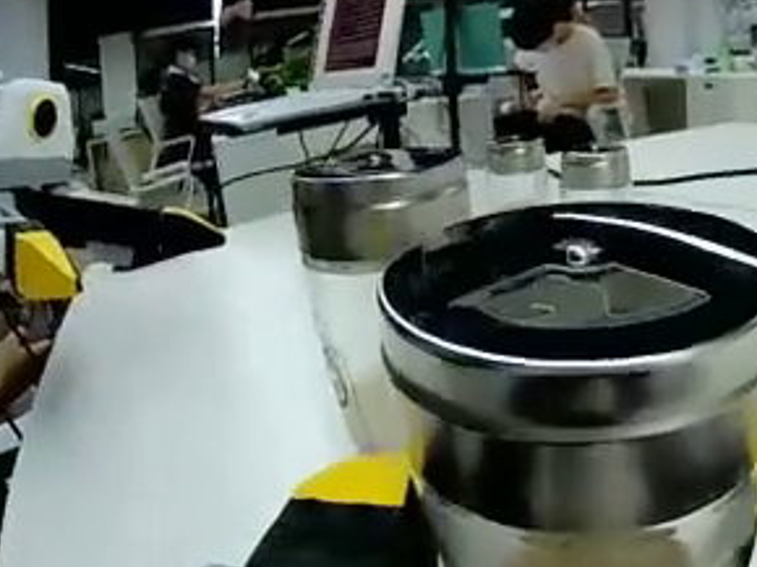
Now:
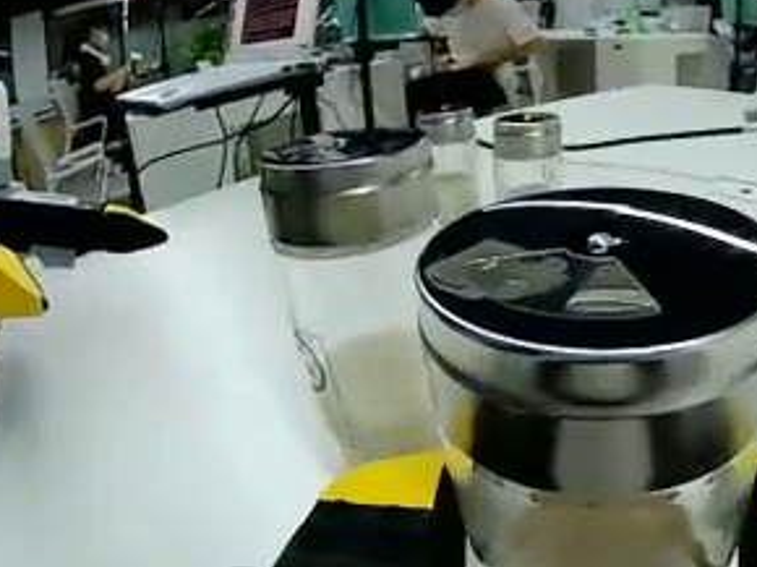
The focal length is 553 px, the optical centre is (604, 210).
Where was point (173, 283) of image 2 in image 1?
[231, 291]
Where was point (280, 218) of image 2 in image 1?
[310, 231]
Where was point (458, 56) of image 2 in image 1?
[546, 91]
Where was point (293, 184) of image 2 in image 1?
[323, 197]
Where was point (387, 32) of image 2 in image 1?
[476, 66]
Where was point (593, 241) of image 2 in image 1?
[572, 251]
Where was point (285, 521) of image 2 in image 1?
hidden
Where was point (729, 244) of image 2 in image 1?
moved
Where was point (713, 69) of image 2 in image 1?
out of view
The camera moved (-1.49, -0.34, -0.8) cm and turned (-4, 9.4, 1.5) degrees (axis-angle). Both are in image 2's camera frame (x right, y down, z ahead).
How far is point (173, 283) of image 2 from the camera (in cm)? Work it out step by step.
Match in image 1: (231, 291)
Lens distortion: too large to triangulate
Depth ~ 31.1 cm
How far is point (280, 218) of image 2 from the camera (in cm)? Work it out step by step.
Match in image 1: (310, 231)
Lens distortion: too large to triangulate
Depth ~ 13.2 cm
